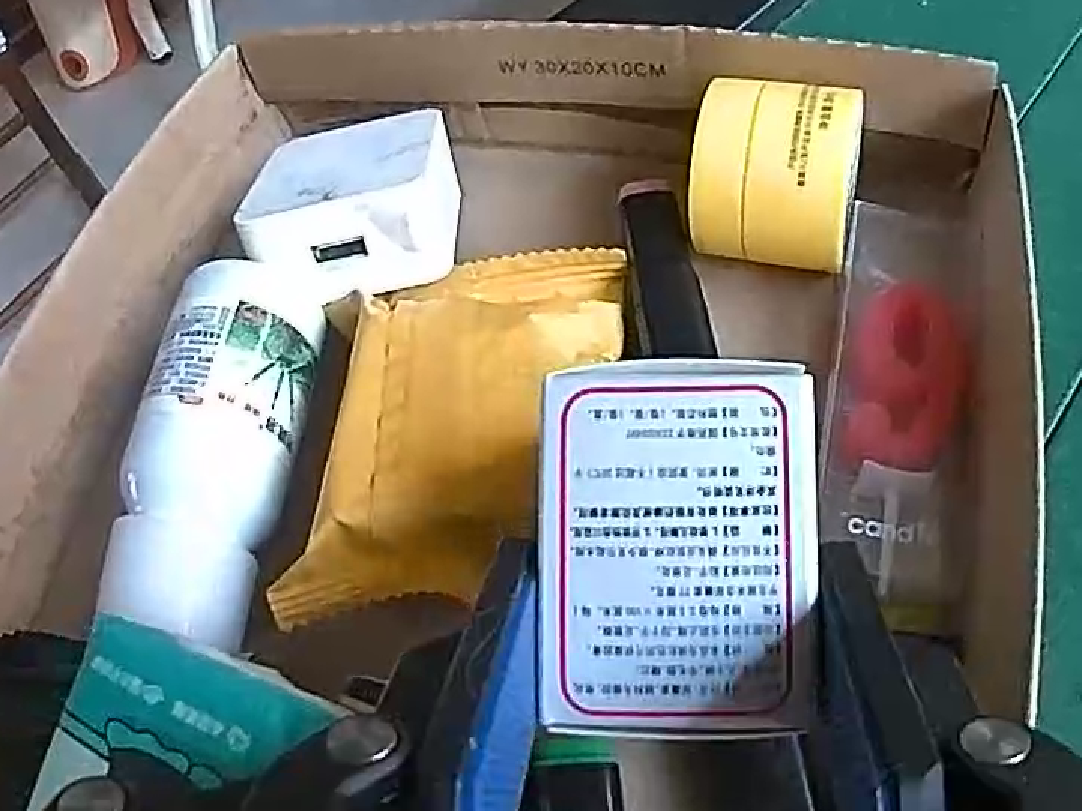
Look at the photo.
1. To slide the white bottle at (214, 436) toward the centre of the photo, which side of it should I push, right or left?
left
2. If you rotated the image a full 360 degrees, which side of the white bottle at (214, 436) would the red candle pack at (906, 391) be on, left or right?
right
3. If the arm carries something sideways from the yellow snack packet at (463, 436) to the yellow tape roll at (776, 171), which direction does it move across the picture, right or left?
right
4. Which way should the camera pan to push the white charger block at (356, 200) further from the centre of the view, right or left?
right
